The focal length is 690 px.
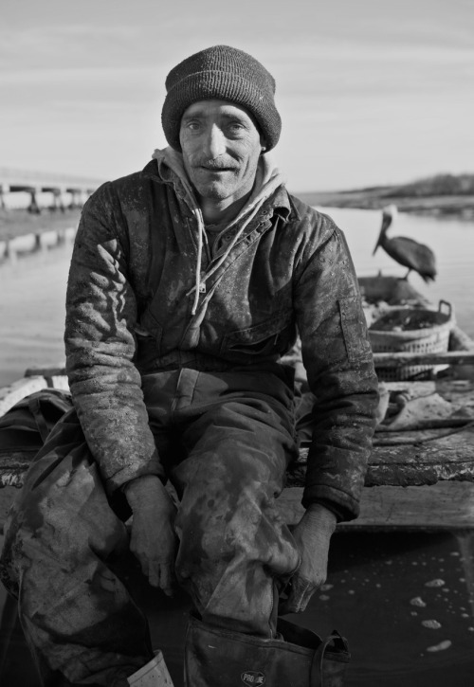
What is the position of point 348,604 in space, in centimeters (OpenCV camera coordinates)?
(42, 99, 262)

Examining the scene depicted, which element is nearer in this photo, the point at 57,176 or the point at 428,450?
the point at 428,450

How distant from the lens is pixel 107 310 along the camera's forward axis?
2.20 metres

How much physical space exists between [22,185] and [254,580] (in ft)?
156

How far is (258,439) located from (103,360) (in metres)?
0.53

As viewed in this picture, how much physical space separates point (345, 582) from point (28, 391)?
2309mm

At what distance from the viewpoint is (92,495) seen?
1.92m

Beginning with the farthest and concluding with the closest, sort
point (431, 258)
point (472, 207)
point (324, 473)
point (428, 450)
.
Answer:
point (472, 207) > point (431, 258) > point (428, 450) > point (324, 473)

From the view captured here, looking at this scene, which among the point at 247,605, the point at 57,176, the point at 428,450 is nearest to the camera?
the point at 247,605

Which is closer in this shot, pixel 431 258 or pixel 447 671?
pixel 447 671

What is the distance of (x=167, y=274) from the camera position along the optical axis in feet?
7.37

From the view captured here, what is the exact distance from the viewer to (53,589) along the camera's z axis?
70.2 inches

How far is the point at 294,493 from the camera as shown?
2.63 meters

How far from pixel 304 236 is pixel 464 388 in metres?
2.72

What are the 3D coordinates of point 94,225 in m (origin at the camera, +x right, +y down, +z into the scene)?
(-0.46, -0.38, 2.23)

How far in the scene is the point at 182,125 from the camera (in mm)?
2242

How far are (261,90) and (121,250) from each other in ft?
2.22

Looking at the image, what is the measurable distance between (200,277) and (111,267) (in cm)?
29

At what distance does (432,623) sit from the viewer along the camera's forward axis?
97.2 inches

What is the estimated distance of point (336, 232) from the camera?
230 centimetres

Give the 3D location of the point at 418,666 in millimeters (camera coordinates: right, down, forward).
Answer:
(595, 1059, 2271)

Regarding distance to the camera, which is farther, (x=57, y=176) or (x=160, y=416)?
(x=57, y=176)

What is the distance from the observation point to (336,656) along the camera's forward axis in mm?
1764
